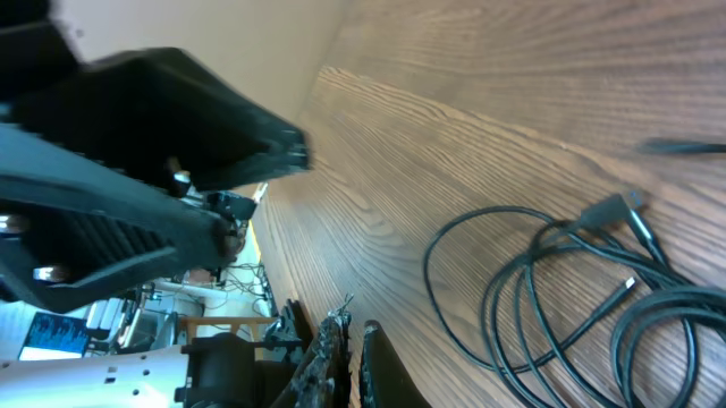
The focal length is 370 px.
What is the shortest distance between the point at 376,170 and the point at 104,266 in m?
0.425

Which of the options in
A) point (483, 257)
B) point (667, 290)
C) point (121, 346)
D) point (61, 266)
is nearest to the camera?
point (61, 266)

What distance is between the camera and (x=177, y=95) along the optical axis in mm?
146

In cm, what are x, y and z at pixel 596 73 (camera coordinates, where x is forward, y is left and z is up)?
(29.7, -19.2, 10.5)

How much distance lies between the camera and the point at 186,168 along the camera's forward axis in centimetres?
17.1

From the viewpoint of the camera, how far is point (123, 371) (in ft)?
1.167

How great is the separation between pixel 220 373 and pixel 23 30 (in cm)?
34.8

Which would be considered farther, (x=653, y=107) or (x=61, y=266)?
(x=653, y=107)

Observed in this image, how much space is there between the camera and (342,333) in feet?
0.267

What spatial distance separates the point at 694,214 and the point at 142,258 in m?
0.289

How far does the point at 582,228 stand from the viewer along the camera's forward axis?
0.268m

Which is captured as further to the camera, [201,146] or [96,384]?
[96,384]

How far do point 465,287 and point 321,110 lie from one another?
54.2 centimetres

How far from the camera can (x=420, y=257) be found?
400 millimetres

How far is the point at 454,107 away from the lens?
1.408 feet

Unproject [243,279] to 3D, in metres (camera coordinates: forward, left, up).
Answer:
(3.194, 1.014, -0.673)

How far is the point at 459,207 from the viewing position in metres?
0.375
